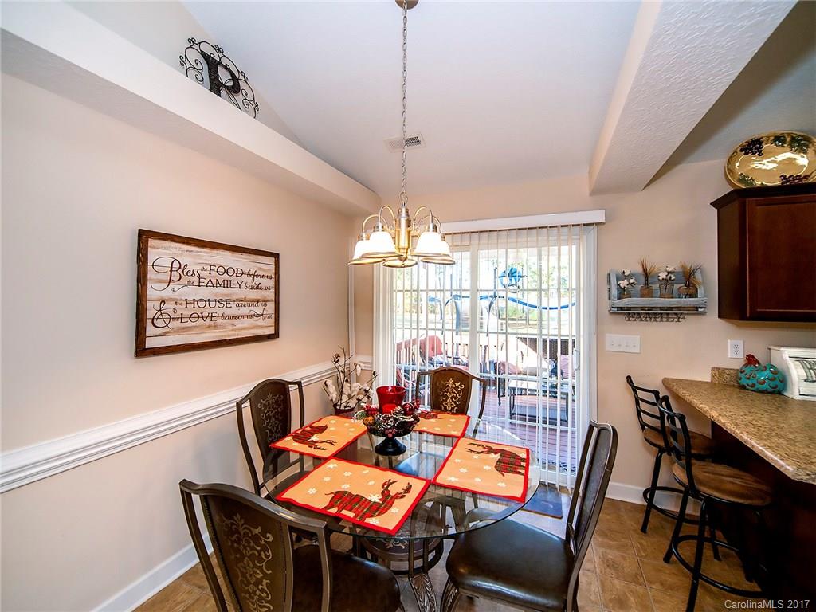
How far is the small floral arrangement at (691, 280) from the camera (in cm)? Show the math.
Edges: (689, 263), (690, 297)
Real size: about 22.7 cm
Apparent size = sqrt((690 - 689)^2 + (297 - 263)^2) = 34 px
Focal length: about 330 px
Depth = focal length * real size / apparent size = 330 * 22.7 / 34 = 220.3 cm
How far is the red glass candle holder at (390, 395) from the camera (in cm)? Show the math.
Edges: (375, 393), (406, 393)
Real size: about 14.5 cm
Apparent size = 406 - 375 = 31 px
Depth = focal length * real size / apparent size = 330 * 14.5 / 31 = 154.4 cm
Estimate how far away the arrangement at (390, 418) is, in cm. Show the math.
Edges: (354, 417), (418, 413)
Real size: about 30.8 cm
Apparent size = sqrt((418 - 354)^2 + (417 - 413)^2) = 64 px
Depth = focal length * real size / apparent size = 330 * 30.8 / 64 = 158.8 cm
